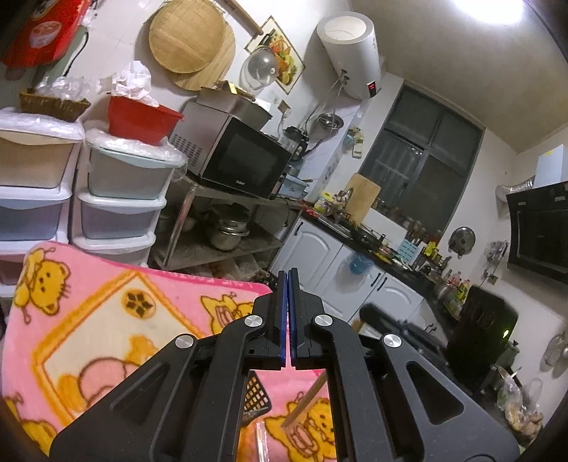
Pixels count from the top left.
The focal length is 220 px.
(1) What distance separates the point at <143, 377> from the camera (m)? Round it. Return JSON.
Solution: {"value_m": 0.04}
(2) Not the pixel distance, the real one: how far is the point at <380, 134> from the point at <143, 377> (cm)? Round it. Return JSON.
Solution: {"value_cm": 260}
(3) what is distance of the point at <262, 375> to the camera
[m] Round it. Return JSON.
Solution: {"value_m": 0.42}
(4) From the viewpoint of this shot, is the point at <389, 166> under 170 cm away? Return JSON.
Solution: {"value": false}
